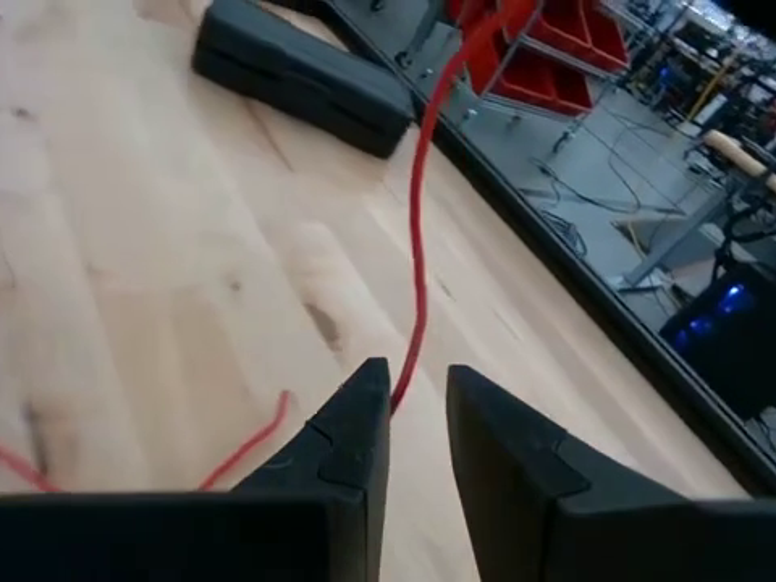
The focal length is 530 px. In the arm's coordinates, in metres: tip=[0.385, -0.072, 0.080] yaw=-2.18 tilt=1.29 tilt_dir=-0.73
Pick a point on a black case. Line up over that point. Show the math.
Black case: pixel (259, 55)
Where the gripper would land: (288, 563)
Gap right in the image: about -0.077 m
Gap up in the image: about 0.294 m
Image right, in the arm's axes = (cos(yaw), sin(yaw)) = (cos(-2.18), sin(-2.18)) = (-0.572, -0.820)
Image up, in the arm's axes = (-sin(yaw), cos(yaw)) = (0.820, -0.572)
Move = gap right * image right + gap up * image up = -0.077 * (-0.572, -0.820) + 0.294 * (0.820, -0.572) = (0.285, -0.105) m
Target = tip + move = (0.385, -0.072) + (0.285, -0.105) = (0.670, -0.177) m
Length of the move = sqrt(0.285^2 + (-0.105)^2) = 0.304 m
Already lined up (within 0.02 m)? 0.304 >= 0.02, so no
